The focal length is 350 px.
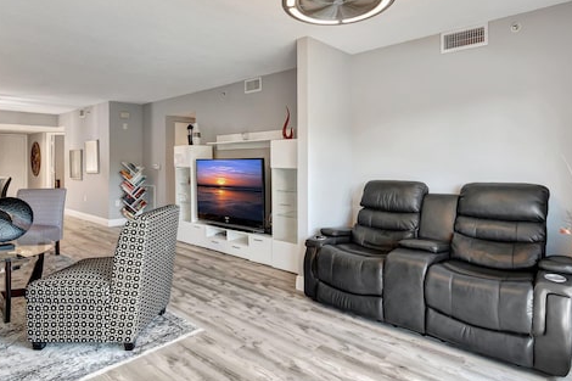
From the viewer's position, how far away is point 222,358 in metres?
2.45

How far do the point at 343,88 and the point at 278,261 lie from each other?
7.37ft

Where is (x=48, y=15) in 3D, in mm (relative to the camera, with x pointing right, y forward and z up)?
(-2040, 2967, 1510)

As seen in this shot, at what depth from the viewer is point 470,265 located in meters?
2.71

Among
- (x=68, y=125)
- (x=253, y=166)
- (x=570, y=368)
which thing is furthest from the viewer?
(x=68, y=125)

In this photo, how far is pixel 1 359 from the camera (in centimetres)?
245

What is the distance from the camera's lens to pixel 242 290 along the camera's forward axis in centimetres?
371

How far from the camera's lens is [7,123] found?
27.0 feet

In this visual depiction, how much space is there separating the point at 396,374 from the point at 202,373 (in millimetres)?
1204

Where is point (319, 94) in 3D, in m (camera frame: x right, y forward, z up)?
(0.36, 3.68, 1.03)

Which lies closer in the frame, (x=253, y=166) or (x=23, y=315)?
(x=23, y=315)

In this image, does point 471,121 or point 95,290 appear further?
point 471,121

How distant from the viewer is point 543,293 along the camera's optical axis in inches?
84.5

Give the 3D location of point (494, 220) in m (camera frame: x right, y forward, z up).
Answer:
(1.68, 2.80, -0.24)

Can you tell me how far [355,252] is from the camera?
3135 mm

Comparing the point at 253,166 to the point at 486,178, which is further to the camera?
the point at 253,166

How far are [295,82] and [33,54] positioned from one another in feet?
10.3

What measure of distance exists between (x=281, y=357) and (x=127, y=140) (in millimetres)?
6354

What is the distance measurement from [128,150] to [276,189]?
4.42 meters

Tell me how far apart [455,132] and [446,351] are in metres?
1.95

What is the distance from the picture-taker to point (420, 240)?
9.73ft

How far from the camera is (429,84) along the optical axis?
349 cm

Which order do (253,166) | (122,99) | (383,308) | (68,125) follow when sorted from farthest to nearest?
1. (68,125)
2. (122,99)
3. (253,166)
4. (383,308)
